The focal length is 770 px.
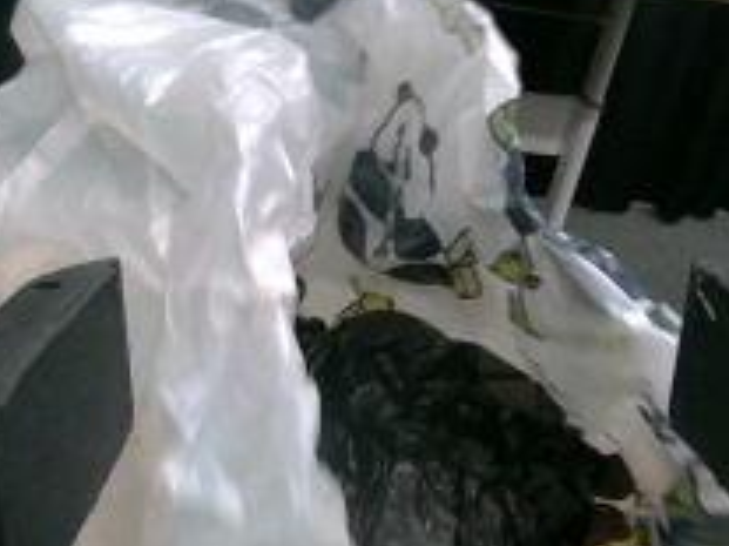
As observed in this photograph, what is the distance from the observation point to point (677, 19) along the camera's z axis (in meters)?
1.947

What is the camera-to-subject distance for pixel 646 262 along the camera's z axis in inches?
78.88

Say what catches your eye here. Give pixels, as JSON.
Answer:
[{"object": "bag", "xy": [234, 195]}]

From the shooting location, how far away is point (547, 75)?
72.47 inches

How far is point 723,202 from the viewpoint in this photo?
2290mm

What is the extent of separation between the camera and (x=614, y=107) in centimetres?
204.4

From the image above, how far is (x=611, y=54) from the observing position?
1.716 m

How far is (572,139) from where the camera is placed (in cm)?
181.5

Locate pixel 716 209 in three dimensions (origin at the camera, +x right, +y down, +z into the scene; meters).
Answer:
(1.038, -0.187, 2.301)

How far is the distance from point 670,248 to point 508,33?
764 mm

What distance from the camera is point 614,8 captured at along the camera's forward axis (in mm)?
1661

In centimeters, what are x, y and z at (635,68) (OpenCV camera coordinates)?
(69.6, -52.6, 199.3)
